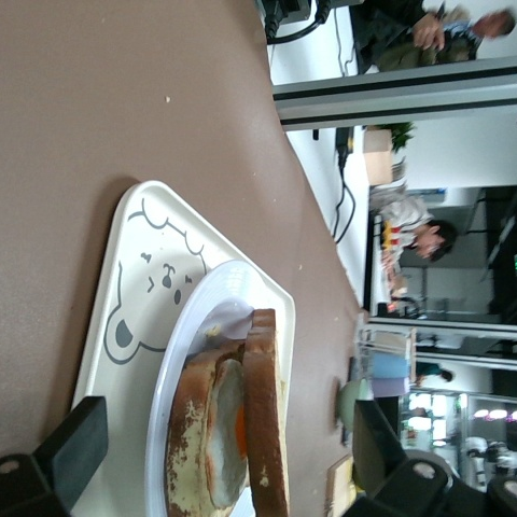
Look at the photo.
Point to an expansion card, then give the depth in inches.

I'd need a view that shows the expansion card, and this one doesn't.

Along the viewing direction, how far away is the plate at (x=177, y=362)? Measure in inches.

9.5 inches.

